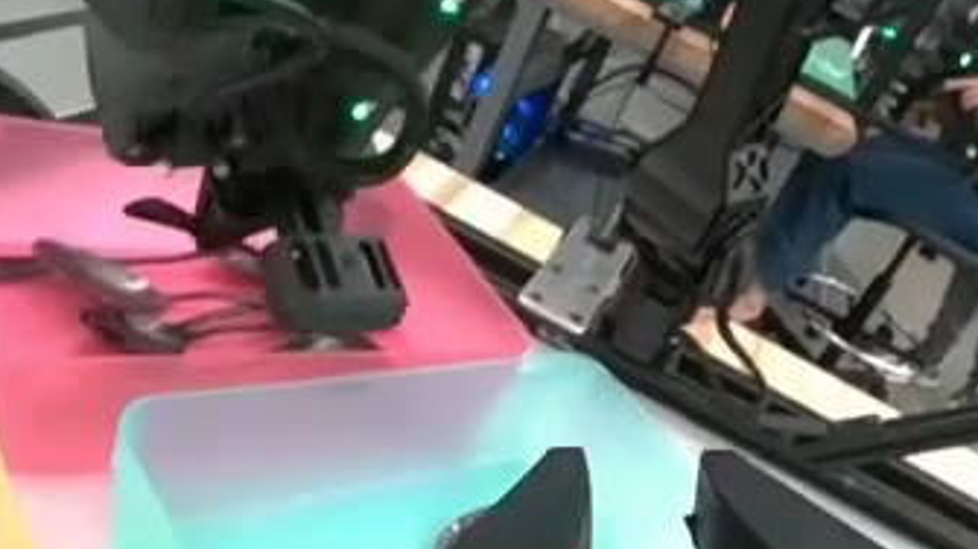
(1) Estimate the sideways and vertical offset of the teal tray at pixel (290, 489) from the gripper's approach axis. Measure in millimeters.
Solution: Left 127 mm, down 152 mm
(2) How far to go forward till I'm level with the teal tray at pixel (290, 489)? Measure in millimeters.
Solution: ~268 mm
